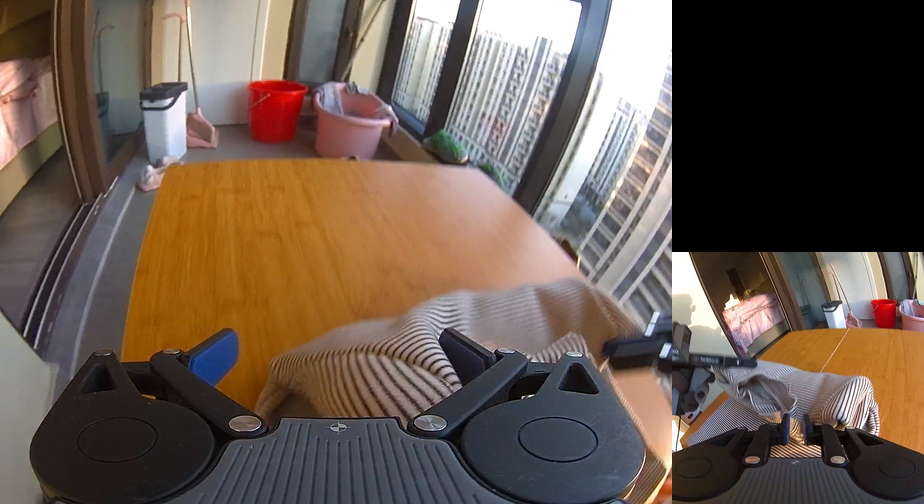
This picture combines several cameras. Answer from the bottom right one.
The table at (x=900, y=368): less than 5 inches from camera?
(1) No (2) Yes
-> 1
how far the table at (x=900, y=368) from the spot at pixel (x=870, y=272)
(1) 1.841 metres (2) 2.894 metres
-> 1
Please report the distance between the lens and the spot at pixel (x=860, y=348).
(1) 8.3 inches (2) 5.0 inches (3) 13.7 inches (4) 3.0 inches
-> 3
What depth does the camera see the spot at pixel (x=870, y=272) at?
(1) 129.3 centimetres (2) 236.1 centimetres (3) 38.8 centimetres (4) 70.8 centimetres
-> 1
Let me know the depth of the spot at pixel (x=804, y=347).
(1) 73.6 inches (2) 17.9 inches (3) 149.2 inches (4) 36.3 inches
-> 2
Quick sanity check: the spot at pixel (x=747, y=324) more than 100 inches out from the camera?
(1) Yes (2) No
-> 2
